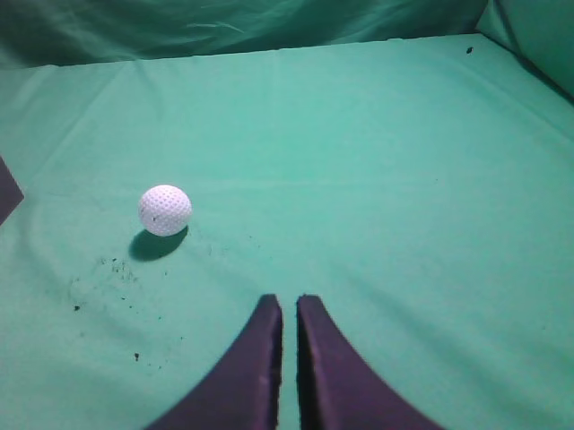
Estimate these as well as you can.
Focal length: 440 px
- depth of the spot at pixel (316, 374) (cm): 7.8
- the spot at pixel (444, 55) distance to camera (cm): 59.1
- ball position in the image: (166, 209)
